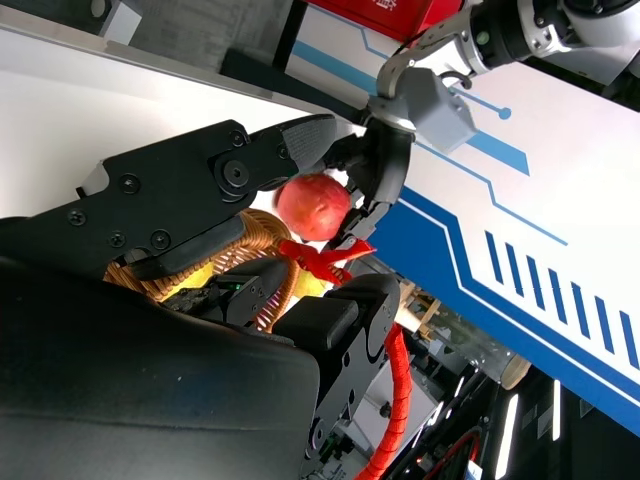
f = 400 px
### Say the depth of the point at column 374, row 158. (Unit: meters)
0.412 m, roughly.

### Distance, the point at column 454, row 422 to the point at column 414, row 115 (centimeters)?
478.6 cm

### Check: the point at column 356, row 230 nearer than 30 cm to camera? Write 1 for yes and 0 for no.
0

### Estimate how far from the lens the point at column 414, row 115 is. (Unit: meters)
Estimated at 0.292 m.

